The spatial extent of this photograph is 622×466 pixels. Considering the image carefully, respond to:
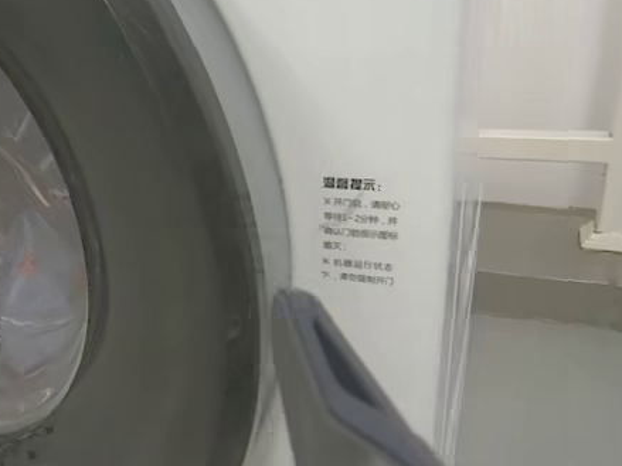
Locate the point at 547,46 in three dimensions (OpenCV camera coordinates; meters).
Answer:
(0.293, -0.240, 0.981)

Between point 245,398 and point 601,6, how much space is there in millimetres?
839

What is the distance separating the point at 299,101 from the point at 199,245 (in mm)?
67

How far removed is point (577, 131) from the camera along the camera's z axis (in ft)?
3.359

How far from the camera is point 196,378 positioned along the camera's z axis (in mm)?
281

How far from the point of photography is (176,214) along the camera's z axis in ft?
0.854

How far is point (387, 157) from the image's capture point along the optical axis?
0.272 meters

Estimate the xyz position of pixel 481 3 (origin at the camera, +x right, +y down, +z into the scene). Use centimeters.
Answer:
(5.8, -8.0, 26.1)

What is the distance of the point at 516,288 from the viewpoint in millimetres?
1033

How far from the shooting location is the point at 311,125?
27.2cm

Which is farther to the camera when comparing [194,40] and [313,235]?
[313,235]

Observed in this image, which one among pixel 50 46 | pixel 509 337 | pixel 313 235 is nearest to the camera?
pixel 50 46

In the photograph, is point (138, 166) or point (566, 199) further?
point (566, 199)

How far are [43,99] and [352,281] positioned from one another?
0.145m

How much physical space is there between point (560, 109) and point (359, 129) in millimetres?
814

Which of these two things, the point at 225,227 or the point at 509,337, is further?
the point at 509,337

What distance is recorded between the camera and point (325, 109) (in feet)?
0.882

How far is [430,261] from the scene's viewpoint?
11.27 inches

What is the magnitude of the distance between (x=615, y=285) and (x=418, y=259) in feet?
2.608

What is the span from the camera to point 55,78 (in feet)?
0.827

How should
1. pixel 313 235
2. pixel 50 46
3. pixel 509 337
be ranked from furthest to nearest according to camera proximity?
pixel 509 337 > pixel 313 235 > pixel 50 46

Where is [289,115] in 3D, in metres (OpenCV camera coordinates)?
(-0.008, -0.045, 0.273)

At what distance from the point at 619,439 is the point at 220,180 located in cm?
74.6
